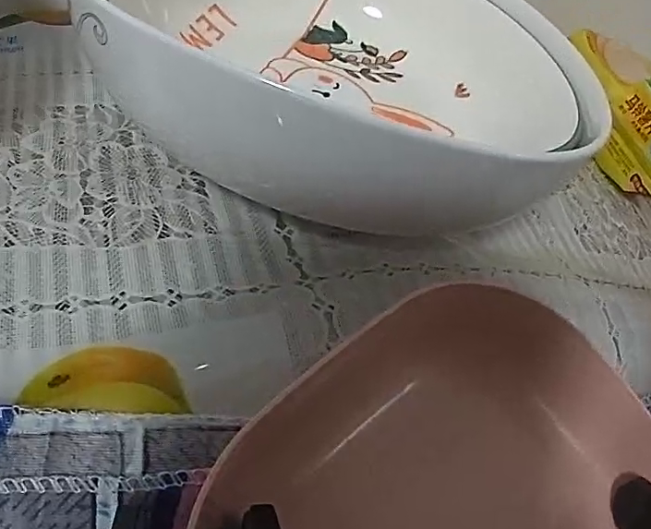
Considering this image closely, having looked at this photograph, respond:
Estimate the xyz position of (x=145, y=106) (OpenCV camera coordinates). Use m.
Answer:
(-0.046, -0.044, 0.143)

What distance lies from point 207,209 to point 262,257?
0.083 ft

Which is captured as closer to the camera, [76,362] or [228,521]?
[228,521]

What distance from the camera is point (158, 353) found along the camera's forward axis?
0.455ft

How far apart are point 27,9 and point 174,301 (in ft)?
0.63

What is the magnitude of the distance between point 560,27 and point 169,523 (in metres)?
0.40

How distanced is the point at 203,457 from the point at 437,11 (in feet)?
0.75

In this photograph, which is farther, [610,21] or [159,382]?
[610,21]

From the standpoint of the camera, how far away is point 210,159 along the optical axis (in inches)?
5.89

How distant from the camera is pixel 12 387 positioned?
12.3cm

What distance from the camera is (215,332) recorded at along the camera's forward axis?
149 millimetres

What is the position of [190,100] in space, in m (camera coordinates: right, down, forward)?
(-0.030, -0.040, 0.130)

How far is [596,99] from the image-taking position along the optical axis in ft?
0.63

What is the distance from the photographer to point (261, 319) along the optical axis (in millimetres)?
156

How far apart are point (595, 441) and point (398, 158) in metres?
0.11

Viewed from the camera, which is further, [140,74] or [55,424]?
[140,74]

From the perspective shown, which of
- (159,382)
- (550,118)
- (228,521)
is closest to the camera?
(228,521)

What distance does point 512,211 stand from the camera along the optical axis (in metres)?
0.17

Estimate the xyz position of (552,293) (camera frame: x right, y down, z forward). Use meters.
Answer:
(0.088, 0.007, 0.207)

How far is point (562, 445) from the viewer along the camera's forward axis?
0.533 feet

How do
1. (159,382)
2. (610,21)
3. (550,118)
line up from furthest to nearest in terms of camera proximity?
(610,21), (550,118), (159,382)

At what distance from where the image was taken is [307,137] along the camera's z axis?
0.13 m

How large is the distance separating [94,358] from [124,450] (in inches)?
1.16
